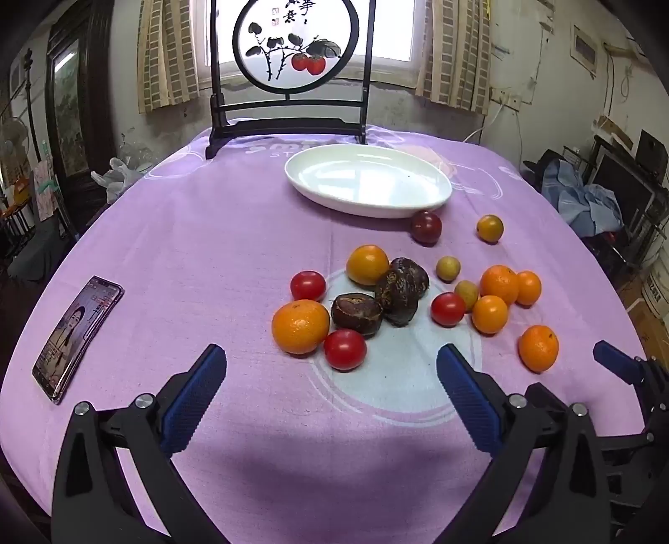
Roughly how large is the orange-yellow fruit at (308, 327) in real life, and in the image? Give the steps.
True size ≈ 4.1 cm
Edges: (271, 327), (329, 327)
Apparent size = 329 - 271 = 58 px
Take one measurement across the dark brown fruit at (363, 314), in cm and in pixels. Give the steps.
True size ≈ 4.0 cm
Edges: (332, 304), (381, 320)
Apparent size = √((381 - 332)² + (320 - 304)²) = 52 px
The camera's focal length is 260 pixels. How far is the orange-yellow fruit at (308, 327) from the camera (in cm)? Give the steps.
Depth = focal length × true size / apparent size = 260 × 4.1 / 58 = 18.4 cm
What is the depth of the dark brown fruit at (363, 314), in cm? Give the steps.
Depth = focal length × true size / apparent size = 260 × 4.0 / 52 = 20.0 cm
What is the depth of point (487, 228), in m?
0.294
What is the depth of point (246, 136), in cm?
57.2
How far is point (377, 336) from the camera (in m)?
0.204
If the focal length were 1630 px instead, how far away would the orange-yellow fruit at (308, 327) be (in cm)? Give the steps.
Depth = focal length × true size / apparent size = 1630 × 4.1 / 58 = 115.2 cm
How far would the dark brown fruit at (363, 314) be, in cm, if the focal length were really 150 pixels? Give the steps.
Depth = focal length × true size / apparent size = 150 × 4.0 / 52 = 11.5 cm
